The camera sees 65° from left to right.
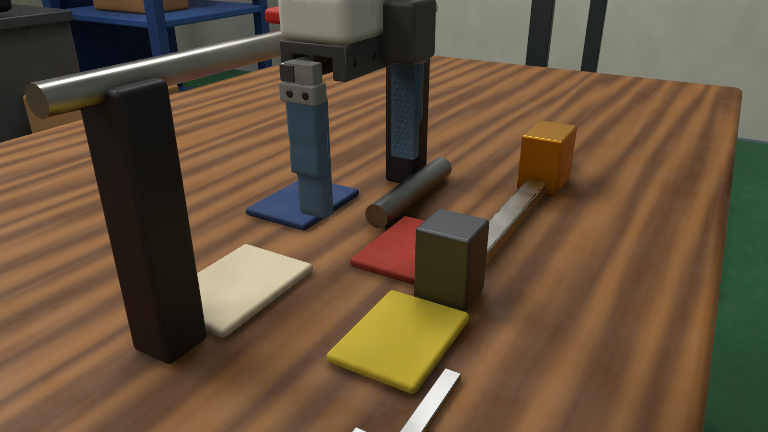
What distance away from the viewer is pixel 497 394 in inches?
17.55

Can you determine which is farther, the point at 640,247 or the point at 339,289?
the point at 640,247

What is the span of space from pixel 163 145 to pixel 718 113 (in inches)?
41.78

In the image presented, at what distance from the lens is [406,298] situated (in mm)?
543

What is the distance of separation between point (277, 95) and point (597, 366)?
0.935 m

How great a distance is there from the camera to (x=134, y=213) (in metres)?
0.416

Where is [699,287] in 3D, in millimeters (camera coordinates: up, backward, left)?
(-69, -579, -305)

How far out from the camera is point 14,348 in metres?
0.494

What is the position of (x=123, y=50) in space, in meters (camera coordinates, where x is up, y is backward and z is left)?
(1.063, -3.840, 1.673)

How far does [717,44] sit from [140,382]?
148.60 inches

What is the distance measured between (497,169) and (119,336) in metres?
0.551

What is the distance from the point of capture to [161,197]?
0.427m

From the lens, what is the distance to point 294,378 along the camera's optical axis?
18.16 inches

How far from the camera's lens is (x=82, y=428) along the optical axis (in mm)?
415

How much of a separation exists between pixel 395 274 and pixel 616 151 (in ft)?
1.694

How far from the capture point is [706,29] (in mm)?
3403

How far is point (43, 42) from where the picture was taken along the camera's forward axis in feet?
8.942

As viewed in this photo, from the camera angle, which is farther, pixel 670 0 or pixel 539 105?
pixel 670 0

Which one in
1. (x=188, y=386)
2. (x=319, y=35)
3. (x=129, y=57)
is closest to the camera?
(x=319, y=35)

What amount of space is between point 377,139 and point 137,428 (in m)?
0.650

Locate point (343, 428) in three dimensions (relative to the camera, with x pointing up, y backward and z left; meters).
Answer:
(-0.148, -0.415, 0.028)

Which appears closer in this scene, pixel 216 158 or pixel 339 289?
pixel 339 289

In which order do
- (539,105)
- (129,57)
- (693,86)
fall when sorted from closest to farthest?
1. (539,105)
2. (693,86)
3. (129,57)
